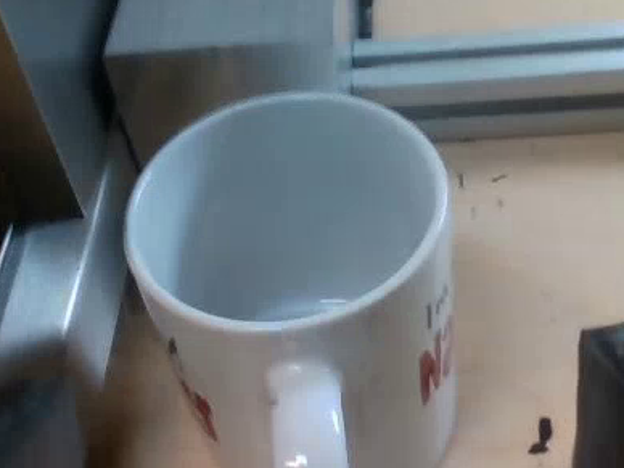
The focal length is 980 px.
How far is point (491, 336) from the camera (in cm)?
32.3
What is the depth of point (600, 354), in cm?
10.7
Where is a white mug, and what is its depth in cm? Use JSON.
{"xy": [290, 222], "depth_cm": 29.7}
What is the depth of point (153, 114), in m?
0.335
